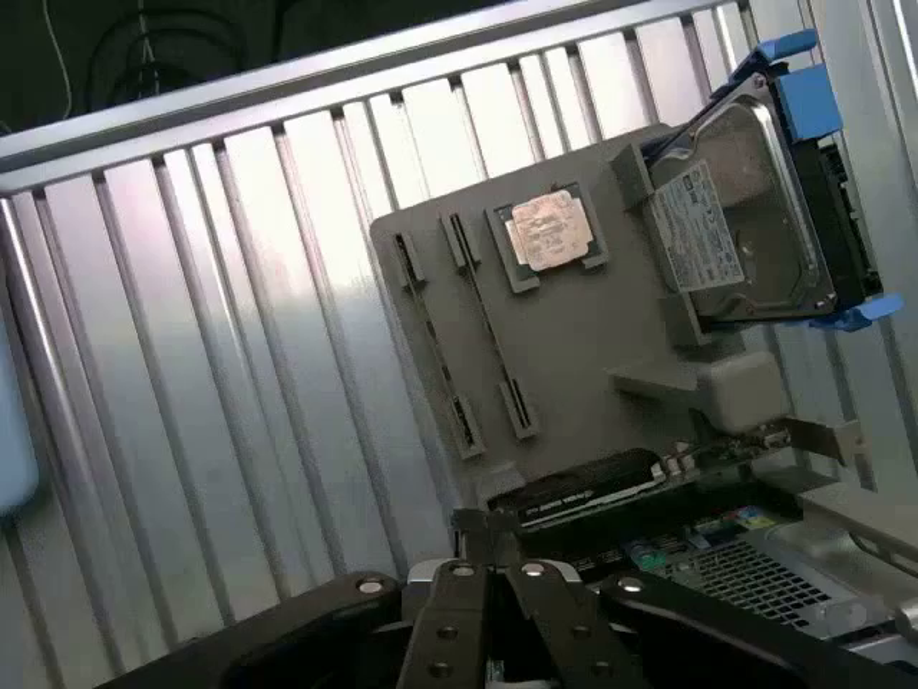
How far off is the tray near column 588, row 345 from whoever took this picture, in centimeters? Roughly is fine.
The depth is 36 centimeters.
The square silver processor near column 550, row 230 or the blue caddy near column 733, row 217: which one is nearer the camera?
The closer one is the blue caddy.
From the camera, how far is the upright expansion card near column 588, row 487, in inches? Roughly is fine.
I'd estimate 12 inches.
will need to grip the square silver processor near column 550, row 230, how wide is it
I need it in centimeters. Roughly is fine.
I'd put it at 5 centimeters.
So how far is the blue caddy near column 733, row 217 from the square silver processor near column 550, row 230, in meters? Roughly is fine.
About 0.11 meters, straight-line.
